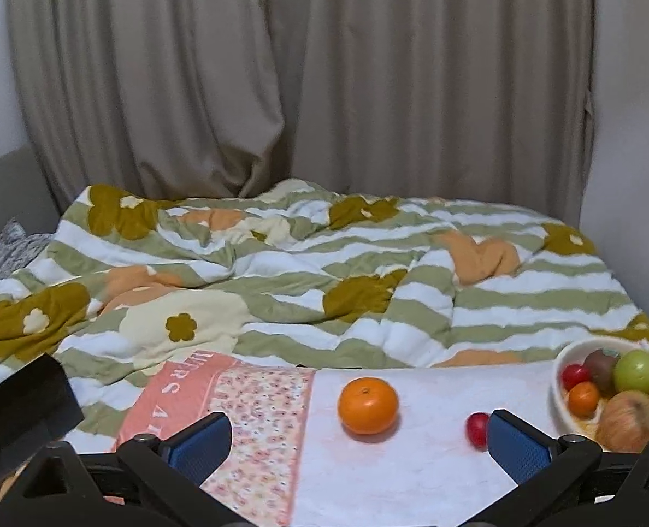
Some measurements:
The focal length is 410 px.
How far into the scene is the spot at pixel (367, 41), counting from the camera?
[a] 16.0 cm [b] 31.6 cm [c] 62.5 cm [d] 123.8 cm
d

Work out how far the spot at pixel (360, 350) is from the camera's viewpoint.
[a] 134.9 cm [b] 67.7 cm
b

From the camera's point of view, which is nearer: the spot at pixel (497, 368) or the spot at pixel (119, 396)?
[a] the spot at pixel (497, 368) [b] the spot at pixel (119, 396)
a

